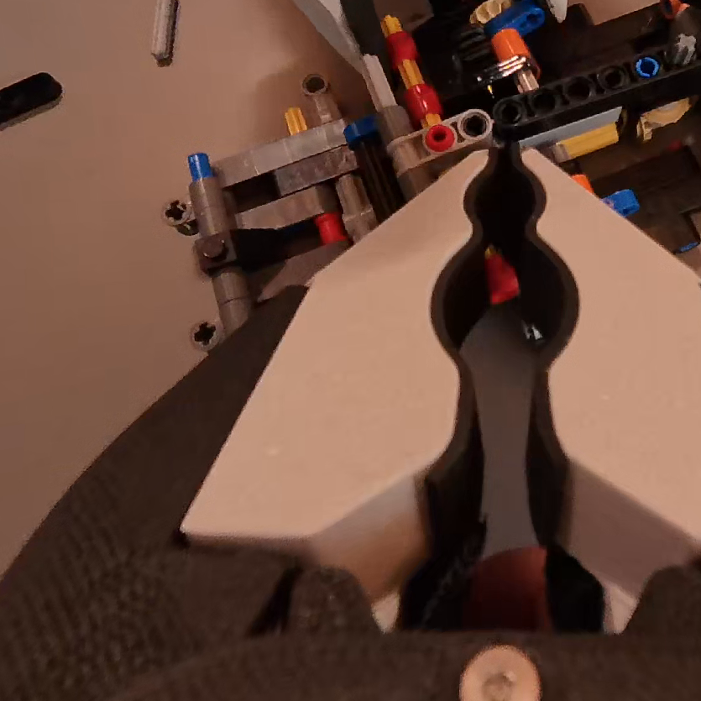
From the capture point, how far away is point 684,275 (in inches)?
3.50

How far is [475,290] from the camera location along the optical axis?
10.4 cm

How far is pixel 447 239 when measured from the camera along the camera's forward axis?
10.2 centimetres

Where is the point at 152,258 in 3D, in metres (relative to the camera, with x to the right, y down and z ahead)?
(-0.050, -0.026, 0.190)

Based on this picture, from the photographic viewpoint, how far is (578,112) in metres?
0.134

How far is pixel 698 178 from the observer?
14.7 centimetres

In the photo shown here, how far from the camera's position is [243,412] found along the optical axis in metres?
0.083

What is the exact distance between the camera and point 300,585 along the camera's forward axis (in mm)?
67

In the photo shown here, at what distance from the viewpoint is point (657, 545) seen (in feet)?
0.213

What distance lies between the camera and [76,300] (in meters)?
0.193

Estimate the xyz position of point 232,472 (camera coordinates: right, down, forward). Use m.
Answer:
(-0.011, 0.012, 0.077)
